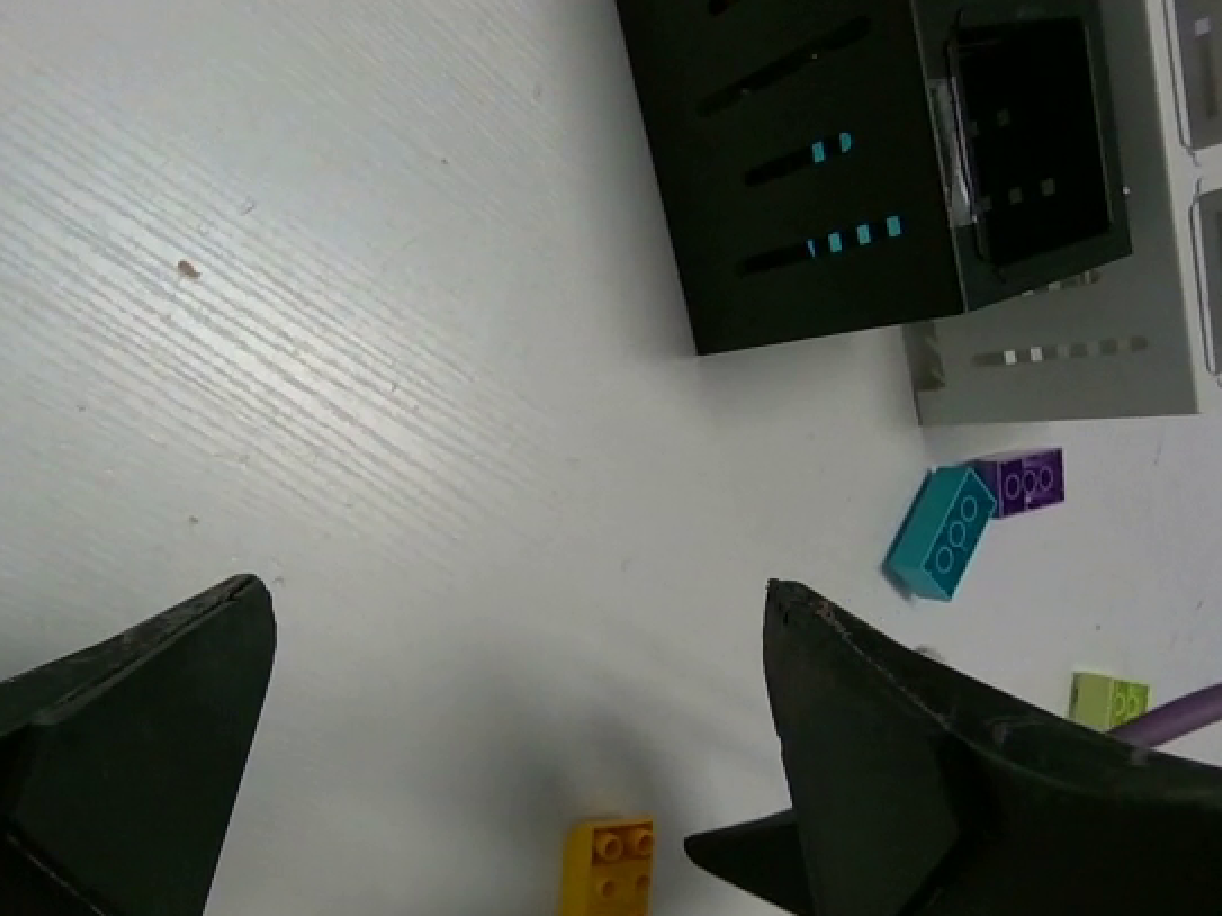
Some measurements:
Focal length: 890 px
Which side should I shove the teal lego seen at 930,557 from, right or left, so it slides out of the frame across the more distant side edge?
[A] right
[B] left

A

Relative to the teal lego seen at 930,557, is steering to the left a move away from or toward it?
[A] toward
[B] away from

B

